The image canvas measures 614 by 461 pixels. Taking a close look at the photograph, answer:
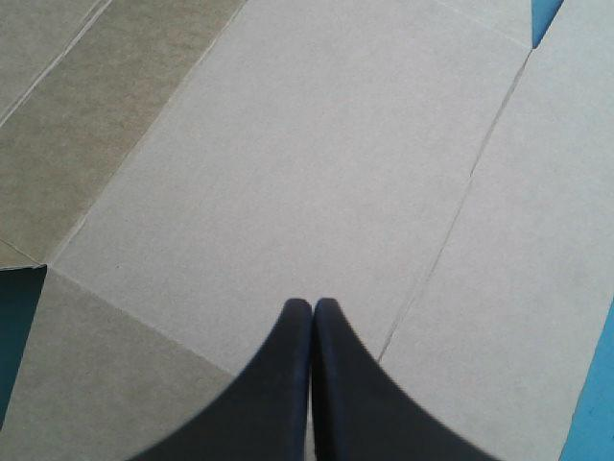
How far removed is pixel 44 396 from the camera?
0.247 meters

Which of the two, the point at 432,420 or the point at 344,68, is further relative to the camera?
the point at 344,68

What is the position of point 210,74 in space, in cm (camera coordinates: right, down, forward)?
(-6.3, -8.9, 31.5)

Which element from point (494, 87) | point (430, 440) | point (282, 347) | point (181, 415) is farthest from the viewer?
point (494, 87)

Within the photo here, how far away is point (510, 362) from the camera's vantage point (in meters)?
0.261

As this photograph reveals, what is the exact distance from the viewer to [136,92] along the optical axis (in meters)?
0.309

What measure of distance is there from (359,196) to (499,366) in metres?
0.122

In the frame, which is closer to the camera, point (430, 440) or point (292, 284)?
point (430, 440)

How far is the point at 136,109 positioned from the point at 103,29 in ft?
0.224

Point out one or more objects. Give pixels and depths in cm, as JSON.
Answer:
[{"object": "wide lid panel", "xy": [317, 154], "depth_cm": 29.8}]

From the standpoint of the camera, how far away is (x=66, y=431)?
0.794 ft

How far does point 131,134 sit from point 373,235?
163mm

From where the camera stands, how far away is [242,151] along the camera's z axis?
297 millimetres

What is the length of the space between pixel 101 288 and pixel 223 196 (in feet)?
0.279

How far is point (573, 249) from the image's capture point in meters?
0.282

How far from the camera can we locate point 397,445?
63 millimetres

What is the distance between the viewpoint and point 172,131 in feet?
0.985

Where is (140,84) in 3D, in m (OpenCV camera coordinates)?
(-0.108, -0.080, 0.311)
